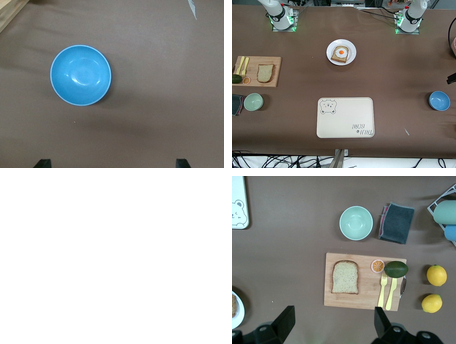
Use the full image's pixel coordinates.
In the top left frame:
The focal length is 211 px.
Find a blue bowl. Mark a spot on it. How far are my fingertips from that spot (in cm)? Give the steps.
Where the fingertips would meet: pixel (114, 163), depth ≈ 16.4 cm
Blue bowl: pixel (80, 74), depth ≈ 50.2 cm
Ahead = object depth - fingertip depth = 50.2 - 16.4 = 33.8 cm
Right of the fingertips ≈ -10.2 cm
Down from the fingertips ≈ -8.4 cm
Distance = sqrt(ahead^2 + right^2 + down^2) = sqrt(33.8^2 + (-10.2)^2 + (-8.4)^2) = 36.3 cm
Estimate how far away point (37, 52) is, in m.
0.51
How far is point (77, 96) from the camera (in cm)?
49.4
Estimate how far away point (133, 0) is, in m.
0.50
